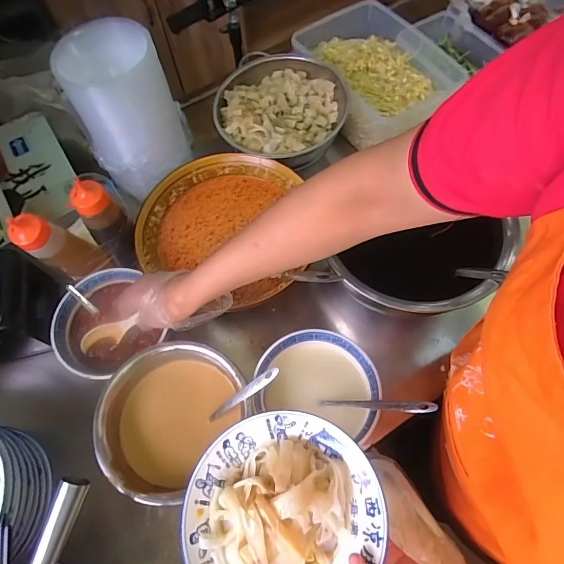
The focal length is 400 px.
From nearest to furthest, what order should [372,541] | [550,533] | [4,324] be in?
[550,533] → [372,541] → [4,324]

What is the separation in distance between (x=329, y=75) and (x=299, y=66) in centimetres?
6.5

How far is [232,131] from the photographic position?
73.9 cm

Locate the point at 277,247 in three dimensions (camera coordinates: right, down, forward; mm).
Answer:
(-5, -36, 430)

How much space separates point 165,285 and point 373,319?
365mm

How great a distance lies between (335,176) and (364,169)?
27 mm

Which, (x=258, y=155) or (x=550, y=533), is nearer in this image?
(x=550, y=533)

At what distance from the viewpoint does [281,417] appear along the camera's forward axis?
1.441ft

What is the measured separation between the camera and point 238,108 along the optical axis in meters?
0.744

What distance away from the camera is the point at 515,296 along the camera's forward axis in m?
0.252

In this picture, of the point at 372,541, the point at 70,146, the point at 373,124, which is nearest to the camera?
the point at 372,541

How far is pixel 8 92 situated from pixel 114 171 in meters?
0.691

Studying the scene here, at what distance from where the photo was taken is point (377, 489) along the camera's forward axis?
15.49 inches

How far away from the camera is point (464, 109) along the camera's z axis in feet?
0.918

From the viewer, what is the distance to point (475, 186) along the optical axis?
0.962 feet

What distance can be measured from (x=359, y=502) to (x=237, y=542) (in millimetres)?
127

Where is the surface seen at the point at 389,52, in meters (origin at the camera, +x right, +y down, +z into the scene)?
(0.222, -0.471, 0.856)

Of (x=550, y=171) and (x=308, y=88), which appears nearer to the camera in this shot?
(x=550, y=171)

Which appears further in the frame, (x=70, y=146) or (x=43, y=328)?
(x=70, y=146)

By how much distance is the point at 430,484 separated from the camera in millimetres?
760

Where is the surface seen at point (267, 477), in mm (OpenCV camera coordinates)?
(-15, 202, 407)

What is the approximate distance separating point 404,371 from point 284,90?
0.568 meters

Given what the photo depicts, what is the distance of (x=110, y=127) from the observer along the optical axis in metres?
0.614
